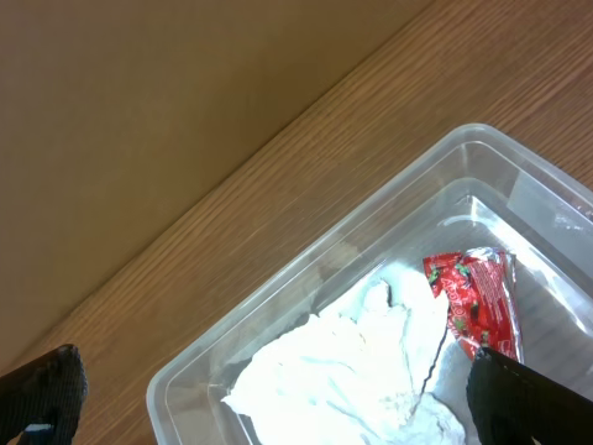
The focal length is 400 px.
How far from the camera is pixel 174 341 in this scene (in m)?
0.43

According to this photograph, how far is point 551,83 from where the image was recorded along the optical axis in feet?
1.21

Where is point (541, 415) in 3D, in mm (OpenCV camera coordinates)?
(43, 34, 72)

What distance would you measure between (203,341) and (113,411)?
22.1cm

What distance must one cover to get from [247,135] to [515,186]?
0.869ft

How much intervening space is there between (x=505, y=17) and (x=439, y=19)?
0.209 ft

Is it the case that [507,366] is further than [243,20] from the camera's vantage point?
No

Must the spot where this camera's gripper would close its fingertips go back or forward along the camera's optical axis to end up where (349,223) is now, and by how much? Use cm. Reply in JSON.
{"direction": "forward", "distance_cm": 18.9}

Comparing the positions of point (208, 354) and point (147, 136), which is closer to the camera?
point (208, 354)

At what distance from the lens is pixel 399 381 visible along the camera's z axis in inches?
12.05

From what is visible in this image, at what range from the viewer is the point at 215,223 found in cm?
45.8

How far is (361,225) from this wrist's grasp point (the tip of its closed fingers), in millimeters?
208

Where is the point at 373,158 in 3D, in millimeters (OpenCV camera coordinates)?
(78, -64, 410)

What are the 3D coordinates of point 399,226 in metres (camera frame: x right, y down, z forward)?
(0.092, 0.004, 0.365)

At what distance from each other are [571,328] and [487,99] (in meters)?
0.21

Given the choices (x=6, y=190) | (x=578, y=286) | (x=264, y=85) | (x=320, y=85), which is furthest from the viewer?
(x=320, y=85)

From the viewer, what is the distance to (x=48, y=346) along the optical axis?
0.49 meters

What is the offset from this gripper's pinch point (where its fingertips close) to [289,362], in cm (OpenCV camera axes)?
(-0.1, 8.9, 25.9)

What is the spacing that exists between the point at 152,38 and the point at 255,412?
1.057ft

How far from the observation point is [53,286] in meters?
0.45

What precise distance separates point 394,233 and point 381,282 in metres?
0.05

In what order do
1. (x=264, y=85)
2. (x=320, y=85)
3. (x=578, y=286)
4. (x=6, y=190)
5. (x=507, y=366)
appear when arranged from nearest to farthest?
(x=507, y=366) → (x=578, y=286) → (x=6, y=190) → (x=264, y=85) → (x=320, y=85)

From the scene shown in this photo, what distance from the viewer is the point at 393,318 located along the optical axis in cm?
32.1

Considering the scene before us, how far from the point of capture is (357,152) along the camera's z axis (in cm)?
42.0

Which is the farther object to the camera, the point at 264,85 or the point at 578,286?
the point at 264,85

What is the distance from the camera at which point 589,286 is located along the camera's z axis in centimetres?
29.5

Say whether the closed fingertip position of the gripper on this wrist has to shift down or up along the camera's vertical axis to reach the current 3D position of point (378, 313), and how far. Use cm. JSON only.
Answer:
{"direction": "down", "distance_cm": 4.0}
